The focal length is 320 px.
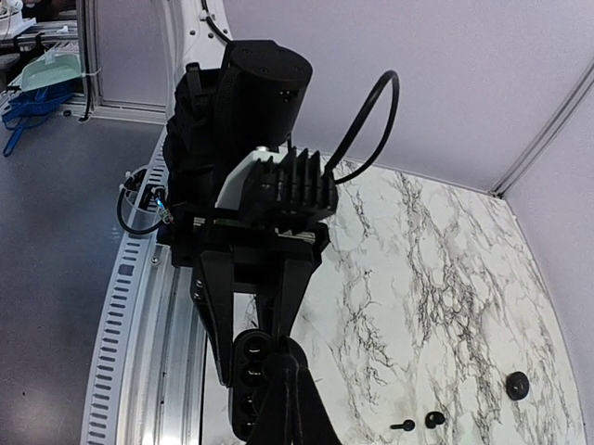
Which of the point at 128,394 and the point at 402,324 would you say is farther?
the point at 402,324

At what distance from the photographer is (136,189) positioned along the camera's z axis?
44.4 cm

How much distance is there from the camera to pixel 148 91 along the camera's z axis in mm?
548

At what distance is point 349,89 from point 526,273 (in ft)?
1.804

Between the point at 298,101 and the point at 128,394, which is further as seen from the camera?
the point at 128,394

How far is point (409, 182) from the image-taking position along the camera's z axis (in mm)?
631

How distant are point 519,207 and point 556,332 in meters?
0.352

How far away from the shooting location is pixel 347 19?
0.461m

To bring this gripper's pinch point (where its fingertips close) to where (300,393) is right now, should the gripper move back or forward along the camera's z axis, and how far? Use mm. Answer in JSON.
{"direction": "back", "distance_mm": 18}

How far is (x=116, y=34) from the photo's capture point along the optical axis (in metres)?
0.443

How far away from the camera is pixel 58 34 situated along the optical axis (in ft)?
2.196

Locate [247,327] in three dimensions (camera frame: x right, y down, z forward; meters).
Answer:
(-0.049, 0.127, 0.361)

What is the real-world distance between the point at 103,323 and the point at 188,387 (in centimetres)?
12.3

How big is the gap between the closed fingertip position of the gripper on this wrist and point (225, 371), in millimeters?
82

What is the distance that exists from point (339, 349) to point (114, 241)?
322mm

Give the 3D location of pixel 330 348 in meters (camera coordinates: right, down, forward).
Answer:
(0.051, 0.158, 0.372)

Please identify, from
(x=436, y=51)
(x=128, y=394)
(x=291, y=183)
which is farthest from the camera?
(x=436, y=51)

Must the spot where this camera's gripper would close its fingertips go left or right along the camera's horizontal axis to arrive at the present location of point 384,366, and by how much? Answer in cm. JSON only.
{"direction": "right", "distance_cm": 12.2}

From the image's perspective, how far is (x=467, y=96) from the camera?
0.572 m

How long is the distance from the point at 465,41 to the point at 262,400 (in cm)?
64.4

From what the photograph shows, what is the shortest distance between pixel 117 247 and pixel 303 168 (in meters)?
0.347

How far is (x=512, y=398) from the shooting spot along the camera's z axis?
368mm

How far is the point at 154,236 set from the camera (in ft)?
1.326

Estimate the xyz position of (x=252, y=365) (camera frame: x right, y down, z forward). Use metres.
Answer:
(-0.020, 0.079, 0.161)

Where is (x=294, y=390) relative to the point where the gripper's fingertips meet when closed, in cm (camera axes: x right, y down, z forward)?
(0.0, -0.6, -1.6)

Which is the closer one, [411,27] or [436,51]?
[411,27]

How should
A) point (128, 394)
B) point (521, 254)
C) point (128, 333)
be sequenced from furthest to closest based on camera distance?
point (521, 254) > point (128, 333) > point (128, 394)
